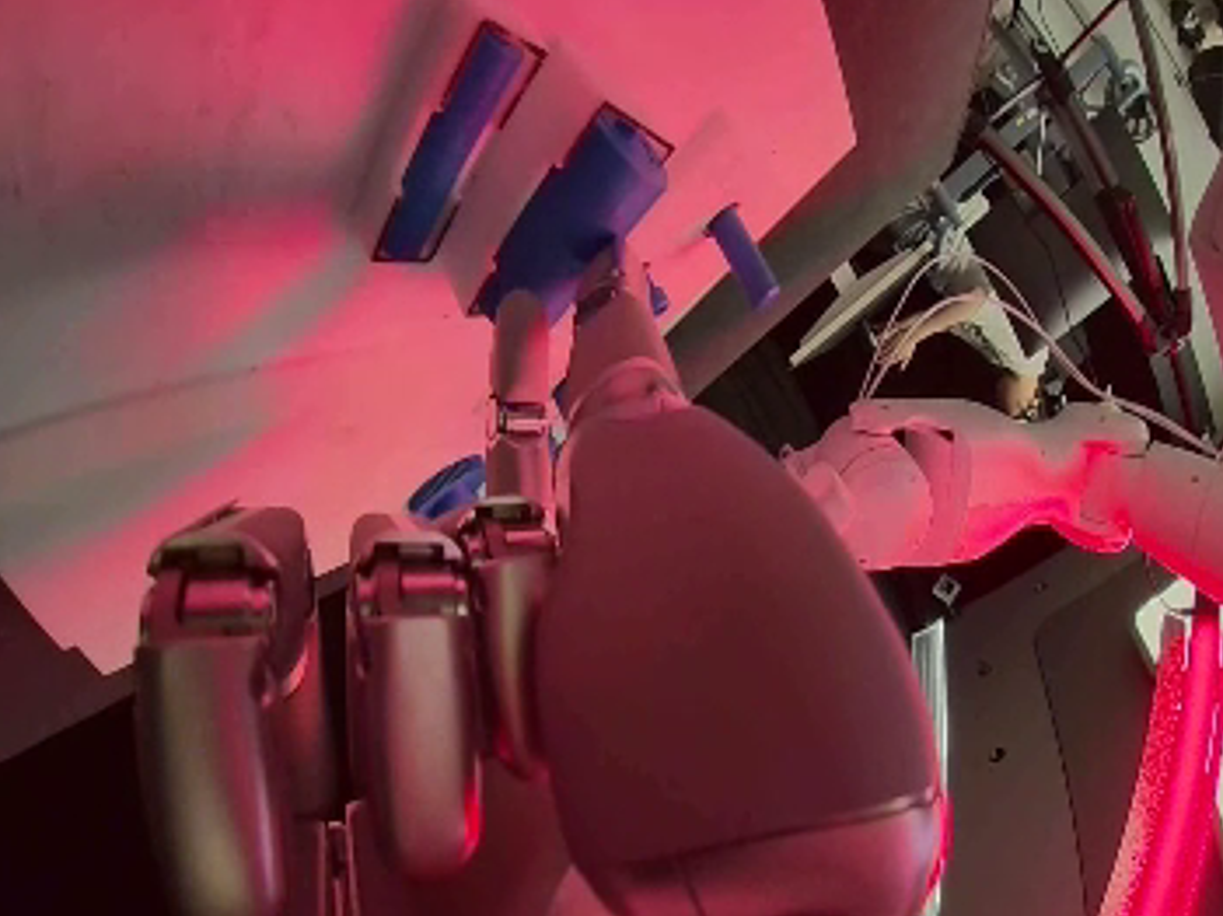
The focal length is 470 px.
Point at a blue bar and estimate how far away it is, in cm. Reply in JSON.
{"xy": [459, 148], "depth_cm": 9.7}
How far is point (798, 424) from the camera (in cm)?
178.0
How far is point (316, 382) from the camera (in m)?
0.150
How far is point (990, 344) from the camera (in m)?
1.148
